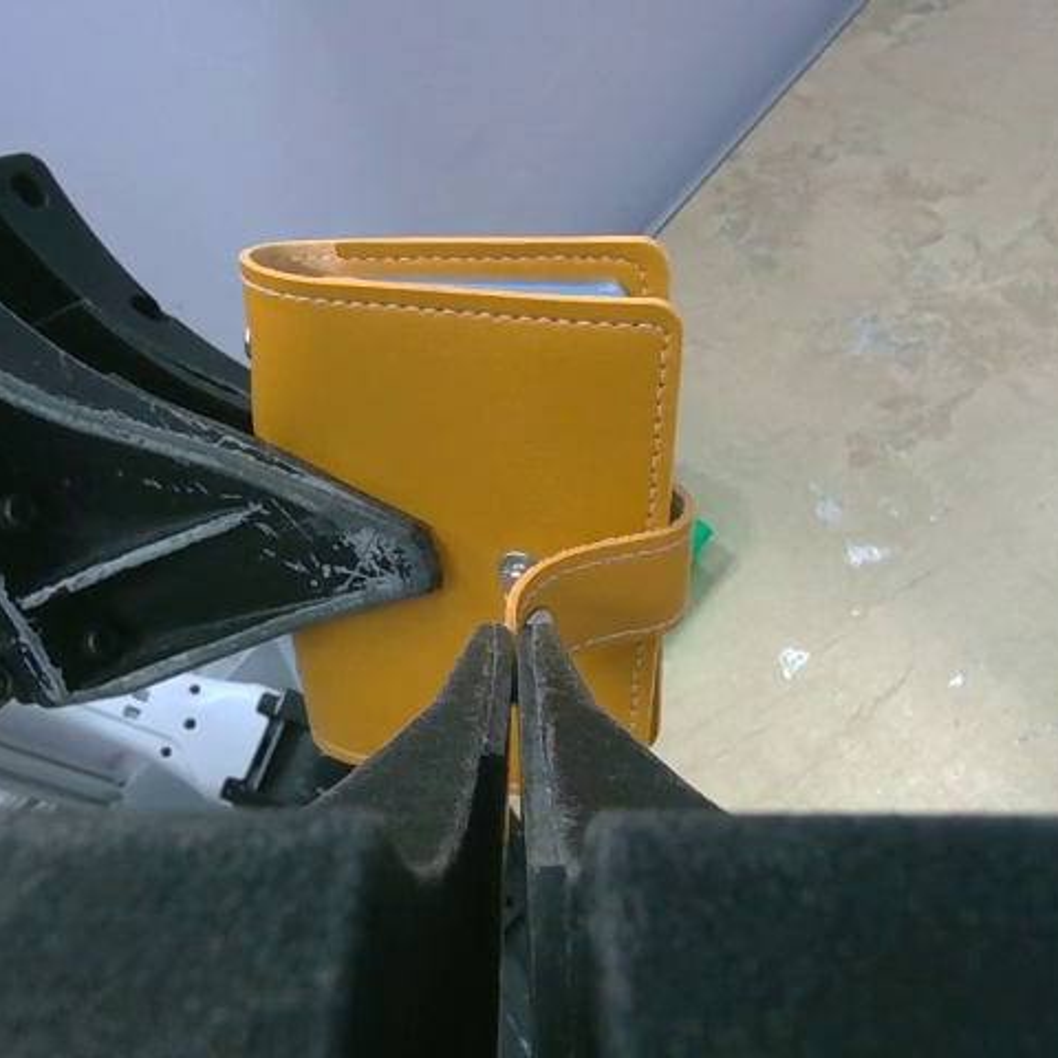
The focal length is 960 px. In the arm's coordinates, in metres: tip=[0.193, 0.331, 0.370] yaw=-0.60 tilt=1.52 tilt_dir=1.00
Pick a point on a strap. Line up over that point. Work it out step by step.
Strap: pixel (611, 578)
Spot straight below the gripper: (1022, 996)
Gap right in the picture: about 0.011 m, ignoring height (the point only appears left of the landing spot because of the viewpoint)
Gap up in the picture: about 0.014 m
Picture right, in the arm's axes = (cos(yaw), sin(yaw)) = (cos(-0.60), sin(-0.60)) = (0.825, -0.565)
Picture up, in the arm's axes = (-sin(yaw), cos(yaw)) = (0.565, 0.825)
Move = gap right * picture right + gap up * picture up = 0.011 * (0.825, -0.565) + 0.014 * (0.565, 0.825) = (0.017, 0.005) m
Goal = tip + move = (0.193, 0.331) + (0.017, 0.005) = (0.210, 0.336) m
Length of the move = sqrt(0.017^2 + 0.005^2) = 0.018 m
Lined up before moving (within 0.02 m)? 0.018 < 0.02, so yes
